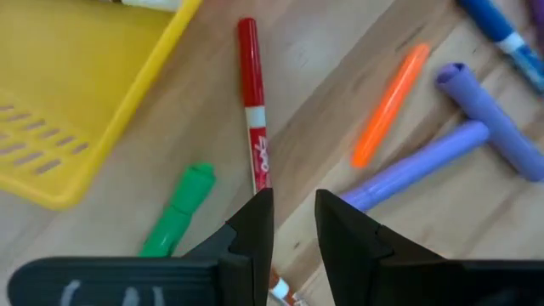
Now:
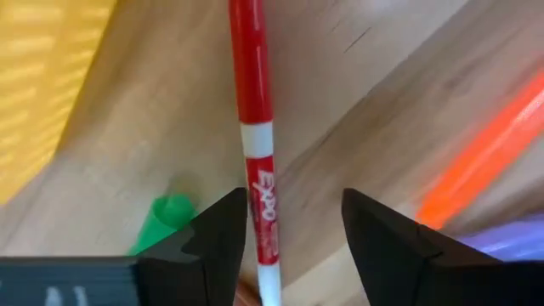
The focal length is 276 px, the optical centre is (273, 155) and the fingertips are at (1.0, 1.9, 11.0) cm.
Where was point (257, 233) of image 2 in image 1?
[256, 181]
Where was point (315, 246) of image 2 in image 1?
[294, 194]
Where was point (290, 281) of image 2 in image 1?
[278, 226]
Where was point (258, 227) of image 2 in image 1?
[258, 176]
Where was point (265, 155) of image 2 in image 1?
[262, 127]
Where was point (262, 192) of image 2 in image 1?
[260, 151]
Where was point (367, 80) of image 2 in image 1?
[310, 86]
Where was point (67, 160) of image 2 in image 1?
[118, 147]
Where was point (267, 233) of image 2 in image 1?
[263, 181]
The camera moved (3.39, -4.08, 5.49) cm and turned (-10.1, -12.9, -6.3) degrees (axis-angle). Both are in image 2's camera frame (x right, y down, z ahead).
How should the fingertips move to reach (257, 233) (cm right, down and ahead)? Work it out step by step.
Match in image 1: (256, 181)
Lens distortion: small
Corrected for the turn = (256, 181) rotated by (10.1, 12.9, 6.3) degrees = (319, 134)
Disparity in y = 134 - 233 = -99 px
Pixels from centre = 134 - 155 = -21 px
Depth = (focal length * move down - pixels from centre * move ahead) / disparity = (276 * (-4.08) - (-21) * 5.49) / (-99) = (-1126.08 - (-115.29)) / (-99) = -1010.79 / (-99) = 10.2 cm
Right of the camera = (x - centre x) * depth / focal length = (257 - 273) * 10.2 / 276 = -0.6 cm
Down from the camera = (y - centre y) * depth / focal length = (233 - 155) * 10.2 / 276 = 2.9 cm
Offset = (right, down, depth) - fingertips = (-0.6, 2.9, 10.2) - (1.0, 1.9, 11.0) = (-1.6, 1.0, -0.8) cm
Between the fingers? yes
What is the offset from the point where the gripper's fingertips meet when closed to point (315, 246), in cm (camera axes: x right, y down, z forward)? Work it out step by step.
Match in image 1: (294, 194)
Lens distortion: small
Corrected for the turn = (294, 194) rotated by (10.1, 12.9, 6.3) degrees = (356, 151)
Disparity in y = 151 - 246 = -95 px
Pixels from centre = 151 - 155 = -4 px
Depth = (focal length * move down - pixels from centre * move ahead) / disparity = (276 * (-4.08) - (-4) * 5.49) / (-95) = (-1126.08 - (-21.96)) / (-95) = -1104.12 / (-95) = 11.6 cm
Right of the camera = (x - centre x) * depth / focal length = (315 - 273) * 11.6 / 276 = 1.8 cm
Down from the camera = (y - centre y) * depth / focal length = (246 - 155) * 11.6 / 276 = 3.8 cm
Offset = (right, down, depth) - fingertips = (1.8, 3.8, 11.6) - (1.0, 1.9, 11.0) = (0.8, 1.9, 0.6) cm
Between the fingers? no
